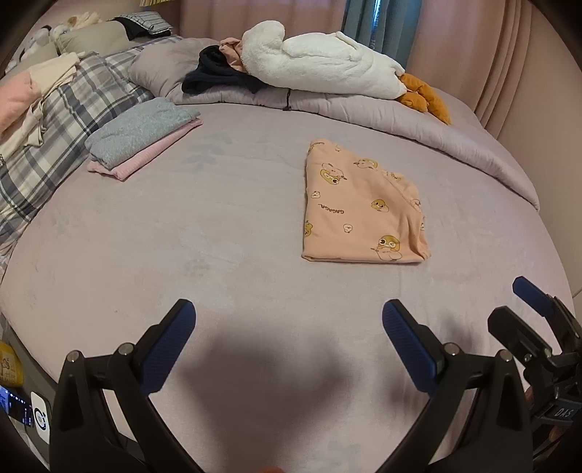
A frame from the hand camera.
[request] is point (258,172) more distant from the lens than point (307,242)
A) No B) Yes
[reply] B) Yes
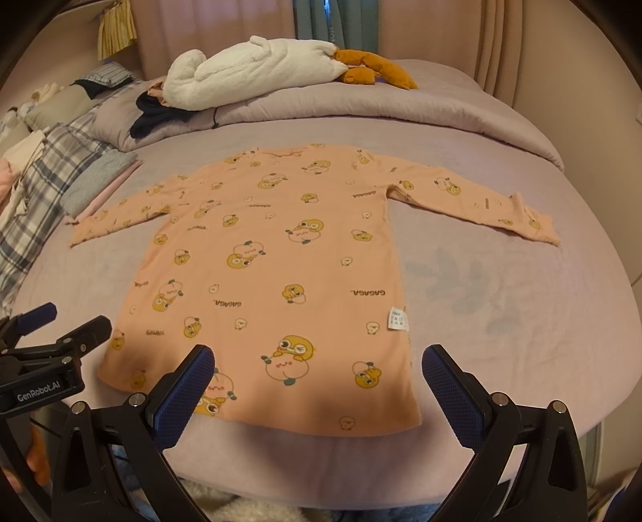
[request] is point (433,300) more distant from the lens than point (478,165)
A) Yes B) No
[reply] B) No
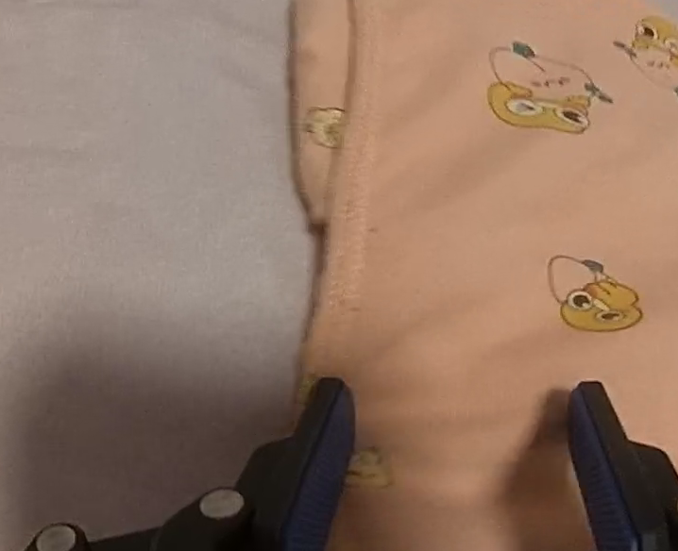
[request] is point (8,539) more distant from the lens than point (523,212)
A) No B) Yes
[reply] A) No
